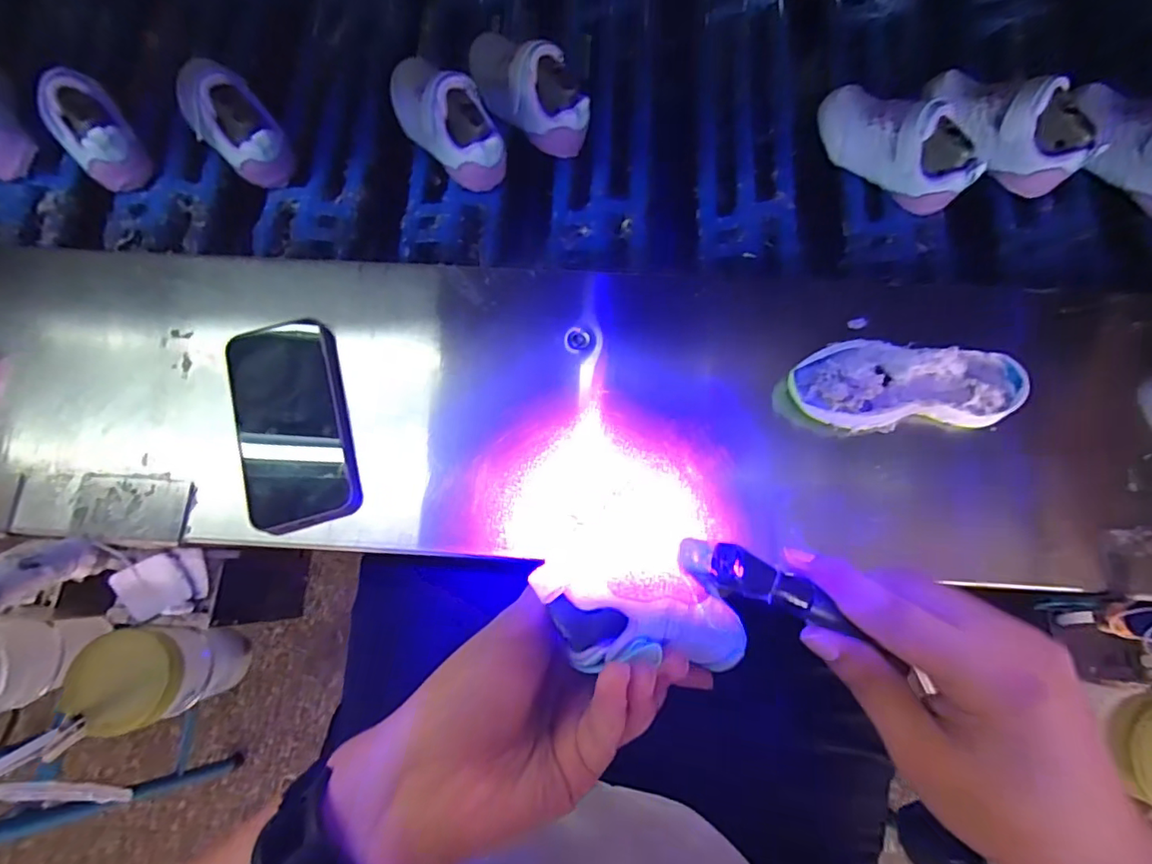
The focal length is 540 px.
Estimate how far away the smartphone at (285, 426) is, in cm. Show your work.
Opposite edges: (274, 325), (311, 526)
Physical size across the line of sight ≈ 16.0 cm
Size in the image = √((311 - 274)² + (526 - 325)²) = 204 px
Distance = focal length × physical size / size in the image = 540 × 16.0 / 204 = 42.4 cm
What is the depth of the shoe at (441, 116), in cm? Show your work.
Opposite edges: (411, 56), (482, 192)
Physical size across the line of sight ≈ 14.2 cm
Size in the image = √((482 - 411)² + (192 - 56)²) = 153 px
Distance = focal length × physical size / size in the image = 540 × 14.2 / 153 = 50.1 cm
